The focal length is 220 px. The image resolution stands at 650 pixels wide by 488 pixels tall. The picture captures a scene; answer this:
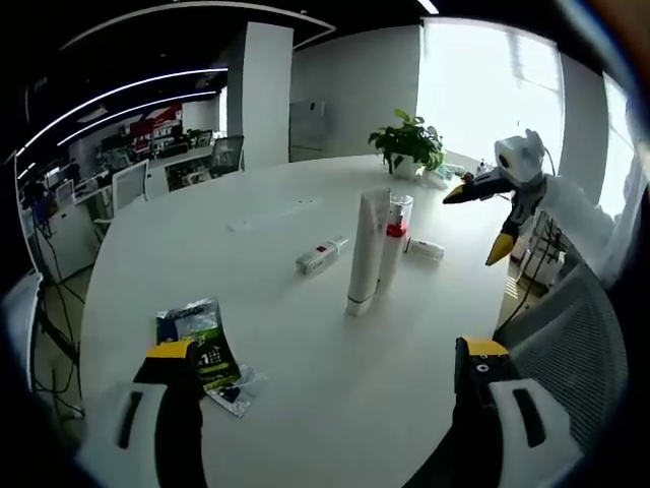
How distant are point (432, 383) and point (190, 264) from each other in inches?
18.42

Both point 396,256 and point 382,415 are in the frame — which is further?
point 396,256

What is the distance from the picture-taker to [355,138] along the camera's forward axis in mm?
2884

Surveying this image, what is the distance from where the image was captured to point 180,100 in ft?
10.99

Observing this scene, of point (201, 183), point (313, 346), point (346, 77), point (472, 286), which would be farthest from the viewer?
point (346, 77)

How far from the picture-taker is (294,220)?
0.55 meters

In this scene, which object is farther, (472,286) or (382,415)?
(472,286)

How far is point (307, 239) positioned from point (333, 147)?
315.9 cm

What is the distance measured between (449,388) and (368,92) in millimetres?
3237

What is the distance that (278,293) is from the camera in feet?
1.09

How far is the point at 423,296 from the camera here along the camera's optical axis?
33.5 cm

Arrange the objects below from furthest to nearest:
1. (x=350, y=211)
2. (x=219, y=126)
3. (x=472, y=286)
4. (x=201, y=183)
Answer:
(x=219, y=126), (x=201, y=183), (x=350, y=211), (x=472, y=286)

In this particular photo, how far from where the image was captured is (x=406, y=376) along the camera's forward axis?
21.5 centimetres

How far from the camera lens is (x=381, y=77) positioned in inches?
86.37

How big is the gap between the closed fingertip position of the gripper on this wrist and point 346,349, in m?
0.16

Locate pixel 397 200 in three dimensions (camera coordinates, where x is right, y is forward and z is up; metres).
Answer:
(0.084, 0.251, 0.054)

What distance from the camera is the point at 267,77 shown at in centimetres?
221.5

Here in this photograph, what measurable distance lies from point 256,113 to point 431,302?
304.9 centimetres

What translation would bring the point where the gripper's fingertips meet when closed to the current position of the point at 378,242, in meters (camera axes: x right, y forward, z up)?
(0.059, 0.118, 0.053)

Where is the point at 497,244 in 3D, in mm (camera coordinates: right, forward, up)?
(215, 212, 0)

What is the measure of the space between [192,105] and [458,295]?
599.2cm

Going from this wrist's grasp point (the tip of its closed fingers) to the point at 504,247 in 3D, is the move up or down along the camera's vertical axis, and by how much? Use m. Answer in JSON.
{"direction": "up", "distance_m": 0.047}

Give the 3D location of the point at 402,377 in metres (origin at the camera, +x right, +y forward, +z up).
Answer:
(0.090, 0.215, -0.163)

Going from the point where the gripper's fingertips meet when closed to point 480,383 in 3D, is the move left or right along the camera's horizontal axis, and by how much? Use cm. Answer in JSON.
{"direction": "right", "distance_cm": 6.1}

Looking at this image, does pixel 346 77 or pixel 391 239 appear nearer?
pixel 391 239

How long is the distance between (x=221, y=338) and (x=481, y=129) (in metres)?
2.69

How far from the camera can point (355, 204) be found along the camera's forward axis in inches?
26.00
